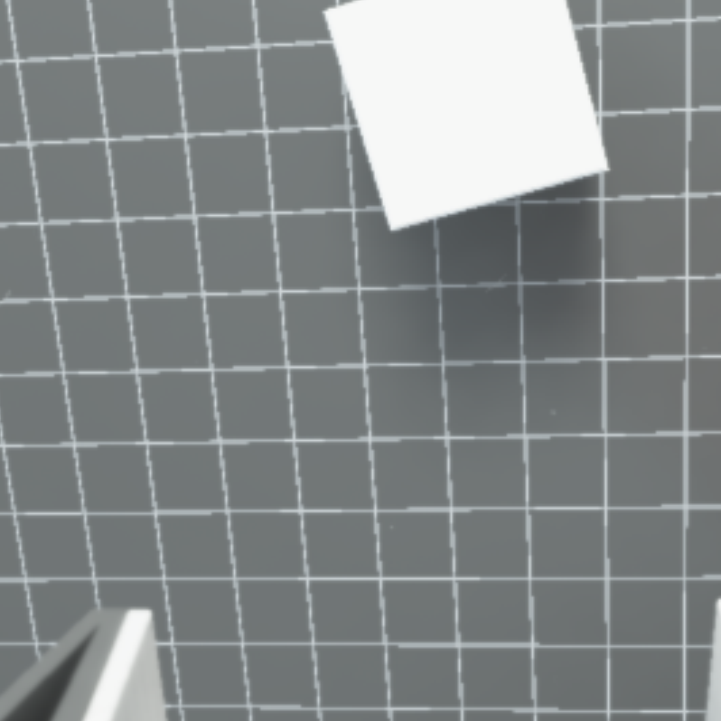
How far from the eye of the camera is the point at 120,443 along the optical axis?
34.0 centimetres

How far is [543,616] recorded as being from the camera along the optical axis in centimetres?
33.6

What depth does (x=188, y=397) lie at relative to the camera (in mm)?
331

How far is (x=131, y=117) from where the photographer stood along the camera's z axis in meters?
0.307

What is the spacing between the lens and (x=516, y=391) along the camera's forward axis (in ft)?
1.032

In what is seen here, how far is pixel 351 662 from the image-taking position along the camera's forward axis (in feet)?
1.153

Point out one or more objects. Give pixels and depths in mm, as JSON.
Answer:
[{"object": "block", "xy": [467, 85], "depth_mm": 238}]

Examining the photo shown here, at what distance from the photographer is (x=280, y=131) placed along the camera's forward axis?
30.2cm
